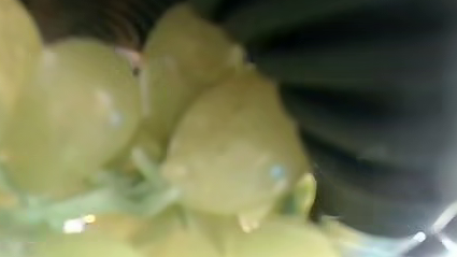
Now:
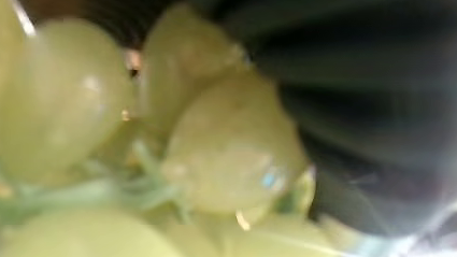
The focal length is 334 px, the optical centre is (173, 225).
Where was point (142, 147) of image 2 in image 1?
moved
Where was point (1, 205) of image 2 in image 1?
moved
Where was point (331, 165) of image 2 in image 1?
on the gripper
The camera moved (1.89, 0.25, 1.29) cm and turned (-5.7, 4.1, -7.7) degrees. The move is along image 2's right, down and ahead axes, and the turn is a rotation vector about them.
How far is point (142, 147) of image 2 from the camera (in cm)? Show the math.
Match in image 1: it moved, so can't triangulate
Depth ≈ 9.0 cm
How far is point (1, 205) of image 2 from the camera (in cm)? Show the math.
Match in image 1: it moved, so can't triangulate
Depth ≈ 8.2 cm
